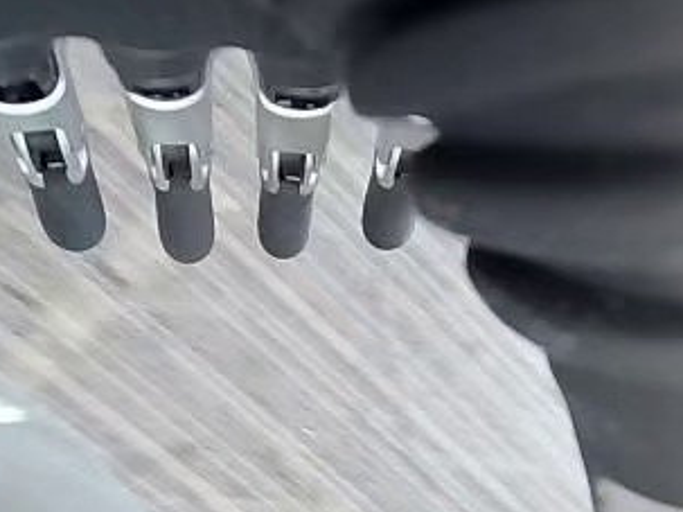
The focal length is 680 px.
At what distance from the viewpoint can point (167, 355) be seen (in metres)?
0.597

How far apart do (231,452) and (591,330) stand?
584 millimetres

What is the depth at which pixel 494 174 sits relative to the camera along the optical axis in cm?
6.3

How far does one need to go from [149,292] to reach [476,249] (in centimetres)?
55.3

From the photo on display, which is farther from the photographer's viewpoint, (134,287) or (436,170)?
(134,287)

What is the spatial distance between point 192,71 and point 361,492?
0.571 meters

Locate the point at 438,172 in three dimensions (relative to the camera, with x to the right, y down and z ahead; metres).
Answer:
(0.010, -0.008, 0.068)

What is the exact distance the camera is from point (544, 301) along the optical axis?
6.8 centimetres

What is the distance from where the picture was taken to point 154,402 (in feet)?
1.940

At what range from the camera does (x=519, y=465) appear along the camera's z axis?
0.697 meters

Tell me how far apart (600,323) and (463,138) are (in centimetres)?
2.2

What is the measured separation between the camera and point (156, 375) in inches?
23.33

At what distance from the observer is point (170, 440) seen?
1.949 feet

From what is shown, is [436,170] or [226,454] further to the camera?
[226,454]

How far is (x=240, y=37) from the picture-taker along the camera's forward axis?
3.41 inches

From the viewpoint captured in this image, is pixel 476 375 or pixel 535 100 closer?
pixel 535 100

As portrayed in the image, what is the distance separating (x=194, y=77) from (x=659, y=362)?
111 mm

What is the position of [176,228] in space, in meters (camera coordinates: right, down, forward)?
(-0.047, -0.007, 0.197)

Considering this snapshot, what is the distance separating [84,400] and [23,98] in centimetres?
49.6

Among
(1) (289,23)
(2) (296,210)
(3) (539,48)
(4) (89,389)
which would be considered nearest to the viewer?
(3) (539,48)

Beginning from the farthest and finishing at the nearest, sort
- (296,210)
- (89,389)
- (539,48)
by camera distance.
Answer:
(89,389), (296,210), (539,48)

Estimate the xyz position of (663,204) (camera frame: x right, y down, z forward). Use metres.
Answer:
(0.026, -0.004, 0.056)

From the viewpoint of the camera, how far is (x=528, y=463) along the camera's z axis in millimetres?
700
